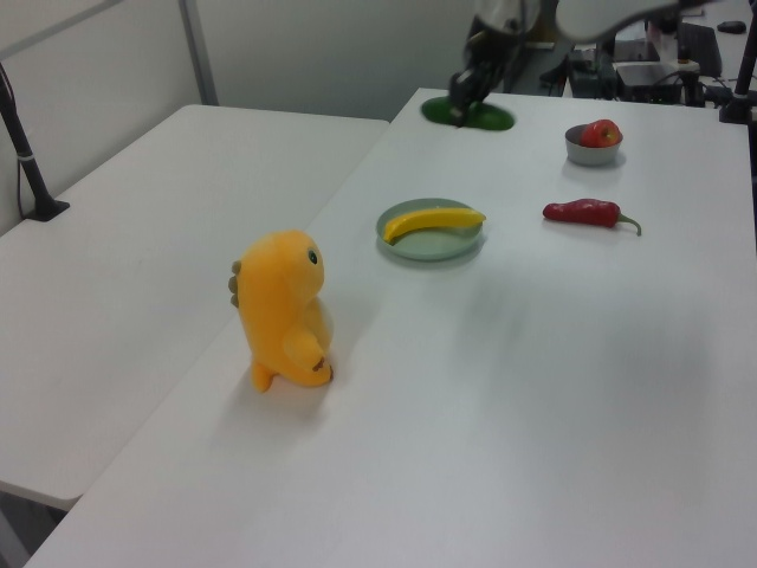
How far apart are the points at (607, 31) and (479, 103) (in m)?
0.302
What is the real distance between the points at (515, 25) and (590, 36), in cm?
13.4
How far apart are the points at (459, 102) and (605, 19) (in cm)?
26.4
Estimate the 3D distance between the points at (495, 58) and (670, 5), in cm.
25.4
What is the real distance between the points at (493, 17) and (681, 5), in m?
0.242
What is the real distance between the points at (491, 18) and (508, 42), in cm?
4.3
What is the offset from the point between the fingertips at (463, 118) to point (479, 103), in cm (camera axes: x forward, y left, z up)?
-0.7, -2.5, 2.2
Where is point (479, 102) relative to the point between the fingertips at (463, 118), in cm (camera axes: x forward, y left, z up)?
-0.8, -2.5, 2.4
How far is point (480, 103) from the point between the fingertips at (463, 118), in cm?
3.6
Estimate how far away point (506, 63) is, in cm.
102.3
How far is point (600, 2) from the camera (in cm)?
82.4
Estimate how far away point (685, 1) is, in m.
0.814
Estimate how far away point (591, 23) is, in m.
0.840
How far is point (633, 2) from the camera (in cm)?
82.2
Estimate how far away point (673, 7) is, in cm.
82.1
